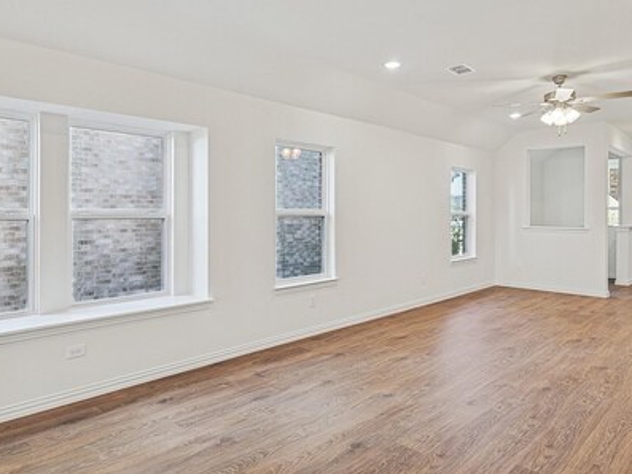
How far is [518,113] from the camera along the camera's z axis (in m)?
6.24

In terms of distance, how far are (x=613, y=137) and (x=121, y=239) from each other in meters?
7.34

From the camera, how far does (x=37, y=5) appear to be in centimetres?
259

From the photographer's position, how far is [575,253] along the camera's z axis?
7399mm

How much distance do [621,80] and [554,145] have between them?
282cm

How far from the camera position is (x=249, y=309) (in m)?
4.32

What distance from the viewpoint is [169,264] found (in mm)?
4047

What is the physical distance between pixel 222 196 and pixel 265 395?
1649 mm

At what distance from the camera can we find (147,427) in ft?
9.50

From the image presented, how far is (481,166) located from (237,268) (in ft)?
16.5

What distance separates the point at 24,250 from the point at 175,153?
1.37 metres

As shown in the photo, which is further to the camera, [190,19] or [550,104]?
[550,104]

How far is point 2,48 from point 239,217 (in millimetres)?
2106

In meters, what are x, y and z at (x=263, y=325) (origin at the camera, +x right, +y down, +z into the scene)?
(-0.49, 0.81, 4.46)

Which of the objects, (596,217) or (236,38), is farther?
(596,217)

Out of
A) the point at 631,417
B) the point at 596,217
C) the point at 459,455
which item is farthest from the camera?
the point at 596,217

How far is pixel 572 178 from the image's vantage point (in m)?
8.46

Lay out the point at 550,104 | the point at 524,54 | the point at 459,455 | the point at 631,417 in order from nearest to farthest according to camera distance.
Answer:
the point at 459,455 < the point at 631,417 < the point at 524,54 < the point at 550,104

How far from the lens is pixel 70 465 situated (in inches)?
97.1

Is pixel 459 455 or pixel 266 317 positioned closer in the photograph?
pixel 459 455

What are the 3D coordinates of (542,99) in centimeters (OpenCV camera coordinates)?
(252, -154, 533)

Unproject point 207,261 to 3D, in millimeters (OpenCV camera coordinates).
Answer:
(-907, 200, 3975)

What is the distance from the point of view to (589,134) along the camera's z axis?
282 inches
